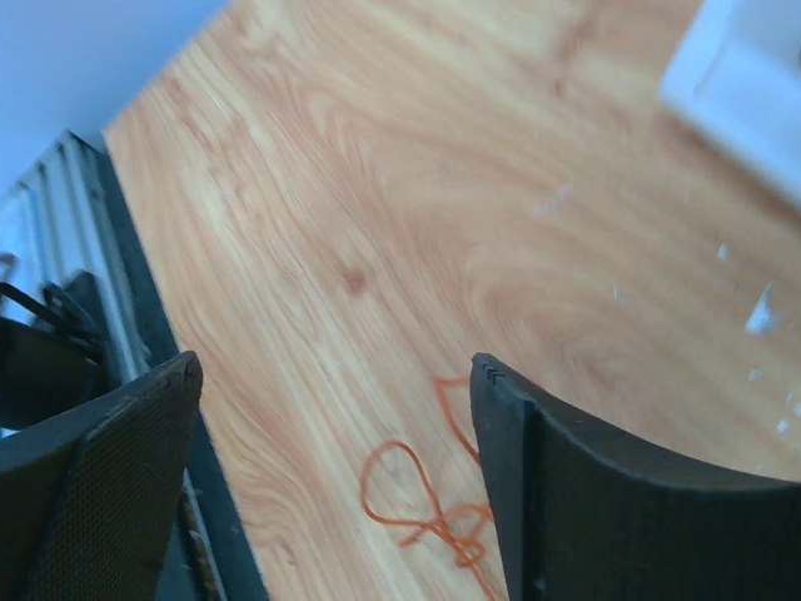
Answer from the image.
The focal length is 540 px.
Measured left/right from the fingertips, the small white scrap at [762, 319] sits 14.9 cm right.
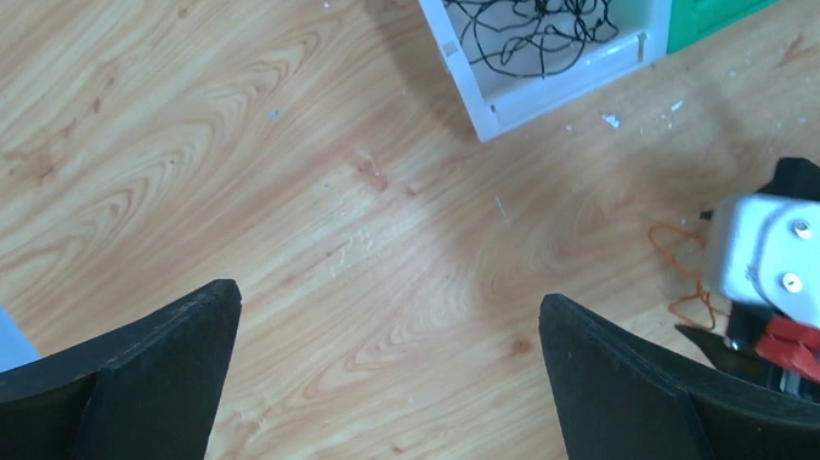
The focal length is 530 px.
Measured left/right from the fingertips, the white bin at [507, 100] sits 6.8 cm right.
